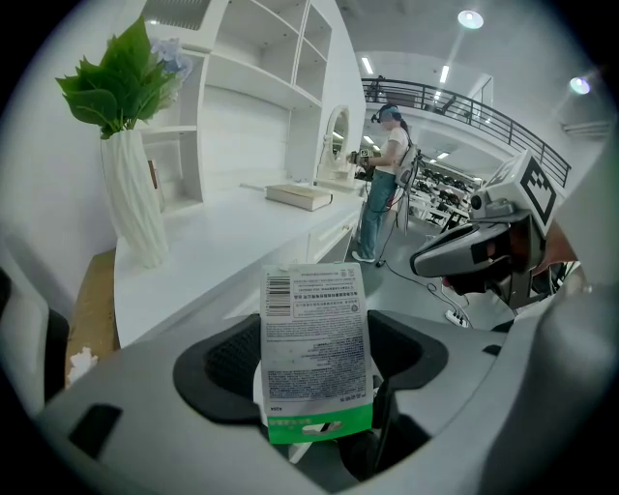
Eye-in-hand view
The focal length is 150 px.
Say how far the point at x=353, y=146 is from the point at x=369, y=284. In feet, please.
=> 6.3
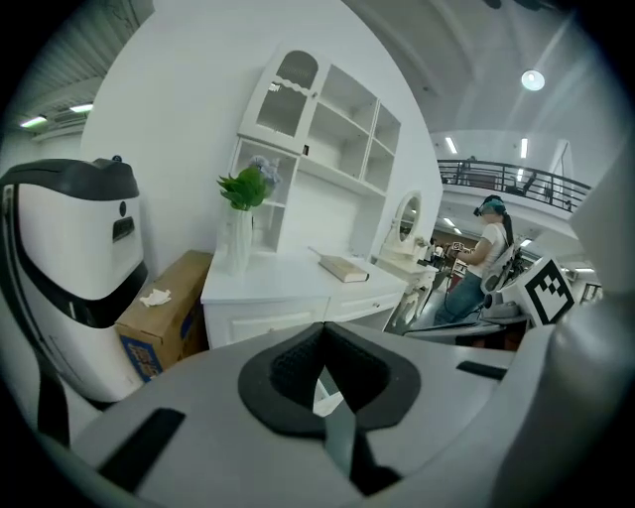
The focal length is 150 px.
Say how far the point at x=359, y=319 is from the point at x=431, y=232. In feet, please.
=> 6.9
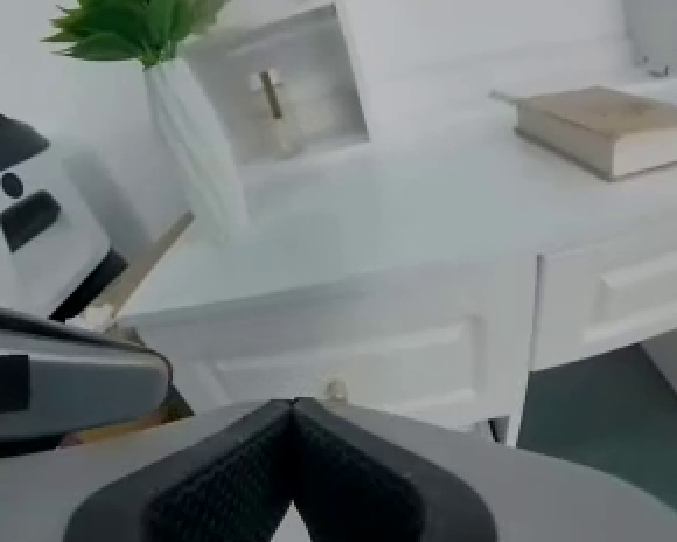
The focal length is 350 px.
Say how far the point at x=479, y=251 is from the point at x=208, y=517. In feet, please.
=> 0.8
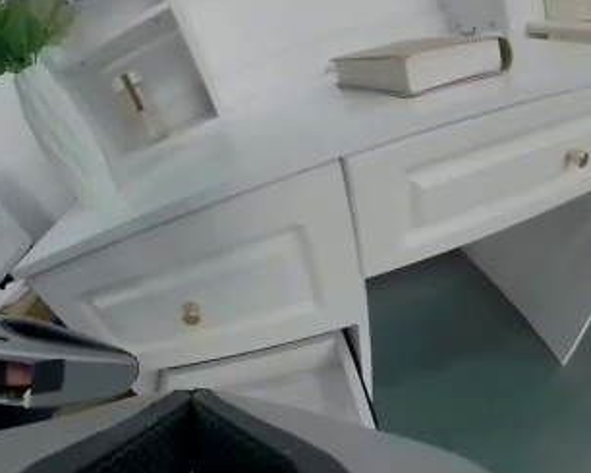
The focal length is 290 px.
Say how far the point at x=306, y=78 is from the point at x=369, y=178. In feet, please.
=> 1.9
